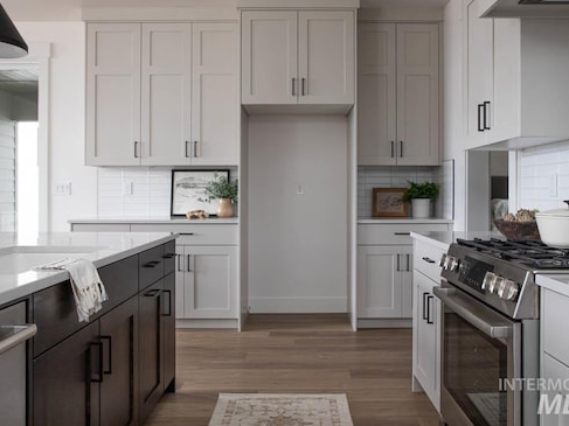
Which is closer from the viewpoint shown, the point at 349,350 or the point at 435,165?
the point at 349,350

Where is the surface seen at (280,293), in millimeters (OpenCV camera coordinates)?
(-35, 739, 4530)

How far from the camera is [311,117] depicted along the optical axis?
14.7 feet

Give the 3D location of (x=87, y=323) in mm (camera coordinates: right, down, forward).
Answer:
(-635, 356, 1566)

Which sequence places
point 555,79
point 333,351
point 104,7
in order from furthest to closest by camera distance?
point 104,7 > point 333,351 > point 555,79

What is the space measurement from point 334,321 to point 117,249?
2.66 meters

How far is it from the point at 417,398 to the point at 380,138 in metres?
2.25

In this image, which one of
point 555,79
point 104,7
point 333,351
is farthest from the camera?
point 104,7

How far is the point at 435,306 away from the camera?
90.6 inches

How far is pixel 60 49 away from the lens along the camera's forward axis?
4409 mm

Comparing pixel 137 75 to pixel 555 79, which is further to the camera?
pixel 137 75

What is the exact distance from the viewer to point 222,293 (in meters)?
3.97

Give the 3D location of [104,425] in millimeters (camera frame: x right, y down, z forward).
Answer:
(-636, 750, 1733)

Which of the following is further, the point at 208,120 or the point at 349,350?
the point at 208,120

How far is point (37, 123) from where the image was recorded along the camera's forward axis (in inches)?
177

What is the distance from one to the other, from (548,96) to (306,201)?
2624 mm

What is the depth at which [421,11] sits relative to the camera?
417 cm

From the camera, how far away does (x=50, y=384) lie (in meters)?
1.32

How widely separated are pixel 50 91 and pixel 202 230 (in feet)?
6.58

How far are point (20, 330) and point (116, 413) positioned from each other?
920mm

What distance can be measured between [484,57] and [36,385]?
238 cm

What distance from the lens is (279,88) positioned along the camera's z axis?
391 centimetres

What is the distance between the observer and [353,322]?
4.02 metres
